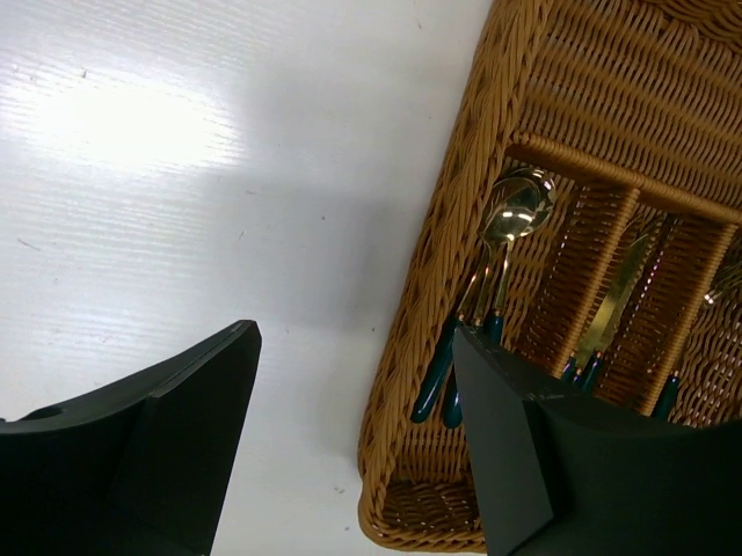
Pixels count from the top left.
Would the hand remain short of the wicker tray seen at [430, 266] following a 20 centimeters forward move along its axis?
no
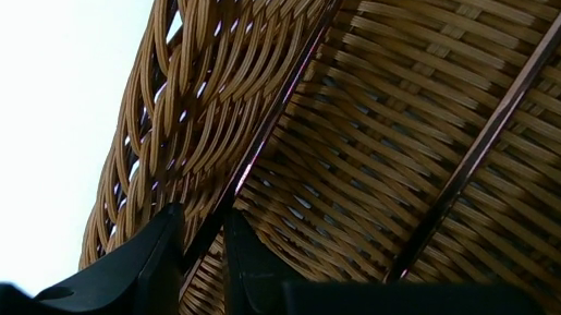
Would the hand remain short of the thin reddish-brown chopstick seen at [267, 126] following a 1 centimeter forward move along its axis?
yes
